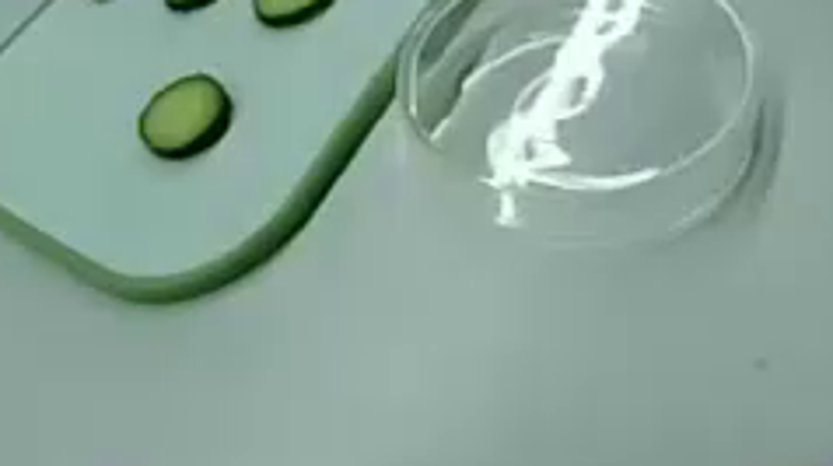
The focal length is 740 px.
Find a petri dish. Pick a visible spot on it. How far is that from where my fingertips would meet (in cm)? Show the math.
Where the fingertips would meet: at (441, 417), depth ≈ 12.4 cm
Petri dish: at (582, 82), depth ≈ 22.8 cm
Ahead = object depth - fingertip depth = 22.8 - 12.4 = 10.4 cm
Right of the fingertips ≈ 4.2 cm
Down from the fingertips ≈ -6.6 cm
Straight-line distance = √(ahead² + right² + down²) = √(10.4² + 4.2² + (-6.6)²) = 13.0 cm
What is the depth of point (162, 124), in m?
0.23
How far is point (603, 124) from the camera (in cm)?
21.5
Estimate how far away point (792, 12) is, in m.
0.23
